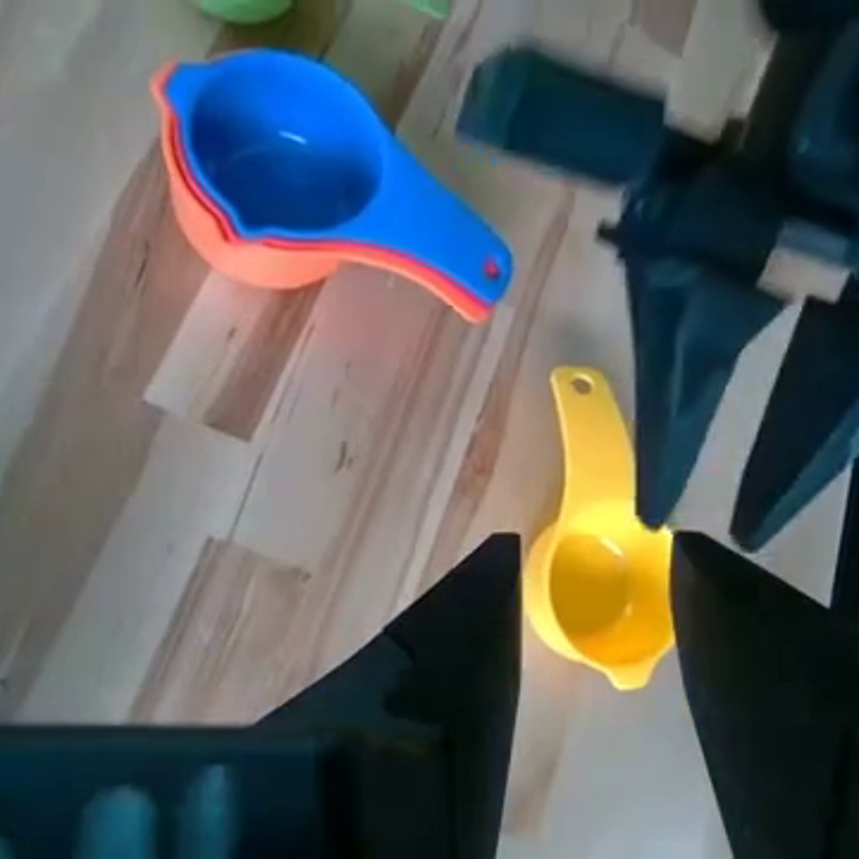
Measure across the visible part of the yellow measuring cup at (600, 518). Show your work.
Physical size ~ 14.1 cm
Edge pixels: (600, 373), (600, 669)
Size in pixels = 669 - 373 = 296 px
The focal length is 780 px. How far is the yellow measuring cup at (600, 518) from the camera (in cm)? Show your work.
Depth = focal length * physical size / size in pixels = 780 * 14.1 / 296 = 37.2 cm
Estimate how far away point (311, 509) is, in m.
0.33
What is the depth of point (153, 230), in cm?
32.1
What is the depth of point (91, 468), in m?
0.29
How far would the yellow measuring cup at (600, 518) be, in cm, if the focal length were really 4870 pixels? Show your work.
Depth = focal length * physical size / size in pixels = 4870 * 14.1 / 296 = 232.0 cm
